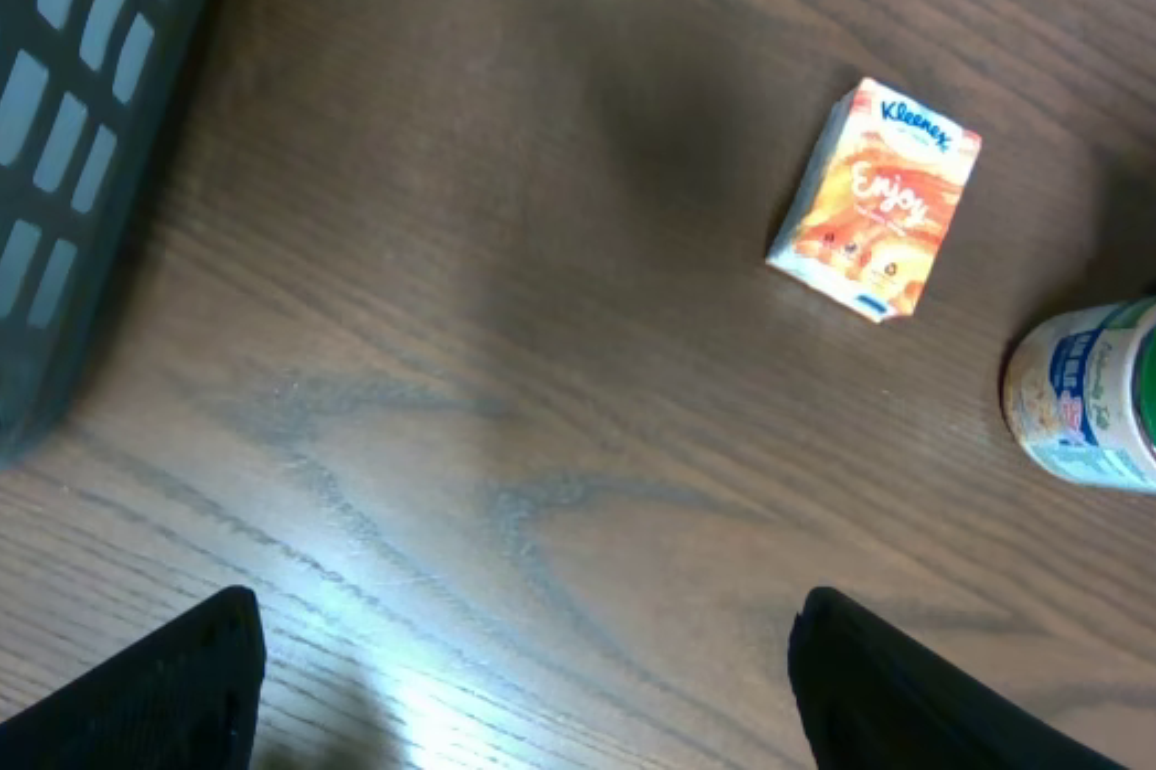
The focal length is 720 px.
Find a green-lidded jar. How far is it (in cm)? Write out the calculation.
Position in the image: (1115, 380)
Opposite edges: (1112, 305), (1112, 486)
Span in pixels = 486 − 305 = 181 px
Real span ≈ 6.2 cm
Depth = focal length × real span ÷ span in pixels = 720 × 6.2 ÷ 181 = 24.7 cm
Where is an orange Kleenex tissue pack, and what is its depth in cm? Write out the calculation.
Position in the image: (863, 230)
Opposite edges: (834, 298), (919, 104)
Span in pixels = √((919 − 834)² + (298 − 104)²) = 212 px
Real span ≈ 7.5 cm
Depth = focal length × real span ÷ span in pixels = 720 × 7.5 ÷ 212 = 25.5 cm
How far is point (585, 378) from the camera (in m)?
0.269
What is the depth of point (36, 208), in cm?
18.8
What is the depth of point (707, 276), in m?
0.275
